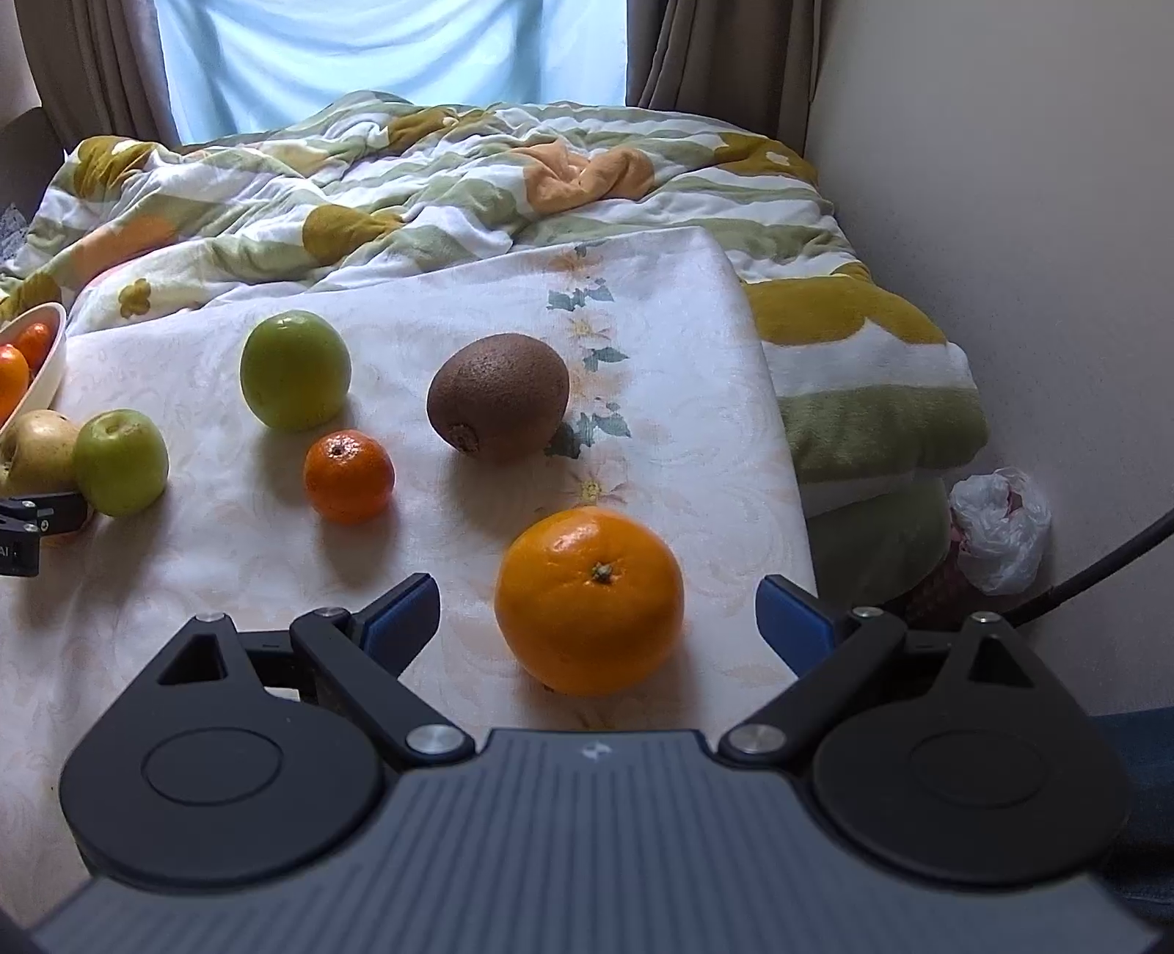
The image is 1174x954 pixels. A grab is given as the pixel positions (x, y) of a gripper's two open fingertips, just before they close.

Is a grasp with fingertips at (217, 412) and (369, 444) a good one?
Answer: No

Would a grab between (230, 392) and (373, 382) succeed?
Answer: Yes

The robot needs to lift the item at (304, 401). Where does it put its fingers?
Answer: [[230, 391], [376, 377]]

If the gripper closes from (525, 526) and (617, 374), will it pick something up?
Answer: No

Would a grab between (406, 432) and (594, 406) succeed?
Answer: Yes

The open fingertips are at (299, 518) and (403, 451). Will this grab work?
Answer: Yes

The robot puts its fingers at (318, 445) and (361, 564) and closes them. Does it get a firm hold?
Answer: Yes

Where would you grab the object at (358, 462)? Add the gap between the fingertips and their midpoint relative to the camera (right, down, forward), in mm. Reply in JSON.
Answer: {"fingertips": [[295, 526], [417, 457]], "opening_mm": 57, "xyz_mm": [-92, 16, 199]}

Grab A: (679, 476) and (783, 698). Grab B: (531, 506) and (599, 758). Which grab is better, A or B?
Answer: B

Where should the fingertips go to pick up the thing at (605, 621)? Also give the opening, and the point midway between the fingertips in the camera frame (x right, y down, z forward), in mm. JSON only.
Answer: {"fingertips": [[466, 605], [709, 625]], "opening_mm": 77, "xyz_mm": [-2, 52, 166]}

